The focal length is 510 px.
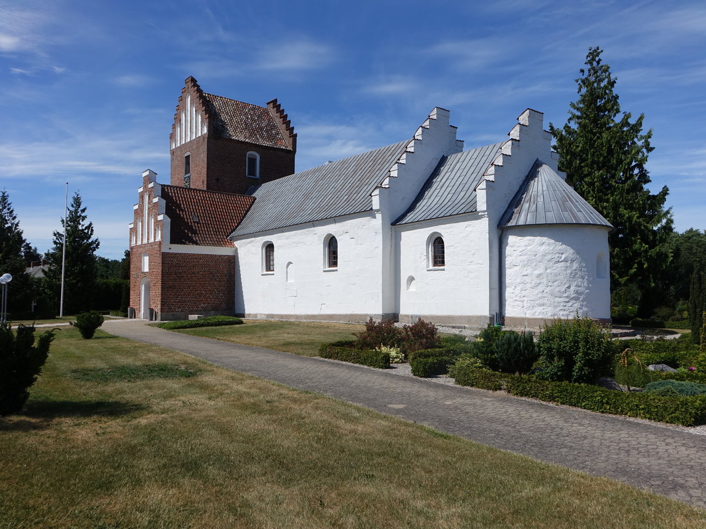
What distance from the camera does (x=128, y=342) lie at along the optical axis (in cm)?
1598

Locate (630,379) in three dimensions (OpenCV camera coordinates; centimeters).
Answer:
(496, 206, 918)

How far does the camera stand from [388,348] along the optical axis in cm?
1262

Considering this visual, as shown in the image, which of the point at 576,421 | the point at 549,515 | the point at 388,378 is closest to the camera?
the point at 549,515

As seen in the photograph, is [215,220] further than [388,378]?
Yes

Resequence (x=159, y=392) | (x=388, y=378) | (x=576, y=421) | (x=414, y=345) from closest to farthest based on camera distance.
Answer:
(x=576, y=421) → (x=159, y=392) → (x=388, y=378) → (x=414, y=345)

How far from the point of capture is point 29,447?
554cm

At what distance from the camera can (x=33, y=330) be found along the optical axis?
24.1ft

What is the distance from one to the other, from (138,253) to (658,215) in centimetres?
2703

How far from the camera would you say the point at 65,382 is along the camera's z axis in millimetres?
9328

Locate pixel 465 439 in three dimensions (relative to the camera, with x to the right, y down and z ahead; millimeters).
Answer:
(1351, 2110, 6188)

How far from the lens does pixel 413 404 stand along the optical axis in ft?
26.5

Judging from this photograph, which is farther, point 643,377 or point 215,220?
point 215,220

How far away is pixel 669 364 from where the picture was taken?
37.0 ft

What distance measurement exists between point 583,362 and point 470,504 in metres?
5.26

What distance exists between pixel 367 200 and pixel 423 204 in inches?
97.5

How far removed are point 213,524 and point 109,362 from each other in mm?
9076

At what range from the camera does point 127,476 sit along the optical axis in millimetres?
4742

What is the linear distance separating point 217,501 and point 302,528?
85 cm

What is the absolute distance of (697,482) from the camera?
4.94 metres

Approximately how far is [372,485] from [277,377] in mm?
5792

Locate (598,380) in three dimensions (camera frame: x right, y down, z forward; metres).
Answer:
(4.36, 2.06, 9.12)
